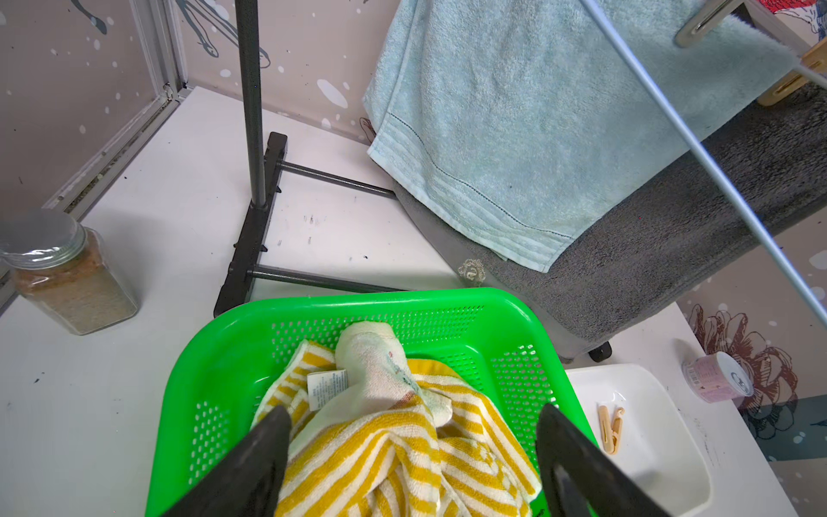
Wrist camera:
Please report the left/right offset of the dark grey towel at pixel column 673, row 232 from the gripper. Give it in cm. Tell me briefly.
Roughly 26.5 cm right.
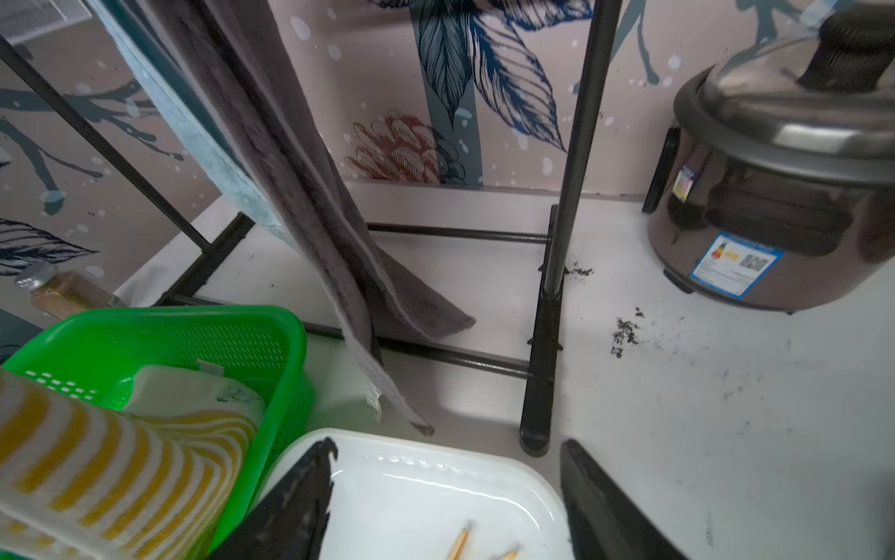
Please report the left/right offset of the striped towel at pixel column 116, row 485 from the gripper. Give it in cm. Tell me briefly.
Roughly 17.6 cm left.
